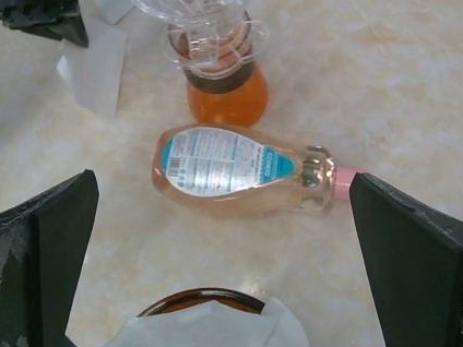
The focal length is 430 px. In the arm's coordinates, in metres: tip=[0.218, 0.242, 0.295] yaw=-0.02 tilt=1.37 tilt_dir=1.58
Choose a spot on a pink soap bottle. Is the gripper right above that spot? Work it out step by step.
Pink soap bottle: at (218, 169)
Where the gripper would land: (263, 291)
Offset right in the picture ≈ -0.036 m
Offset up in the picture ≈ 0.099 m
Picture right, in the arm's axes = (cos(yaw), sin(yaw)) = (cos(-0.02), sin(-0.02)) = (1.000, -0.020)
Picture up, in the arm's axes = (-sin(yaw), cos(yaw)) = (0.020, 1.000)
Move = offset right × picture right + offset up × picture up = -0.036 × (1.000, -0.020) + 0.099 × (0.020, 1.000) = (-0.034, 0.100) m
Target = tip + move = (0.218, 0.242) + (-0.034, 0.100) = (0.184, 0.342) m
Length of the move = √((-0.034)² + 0.100²) = 0.106 m
Lined up (within 0.02 m)? 0.106 ≥ 0.02, so no
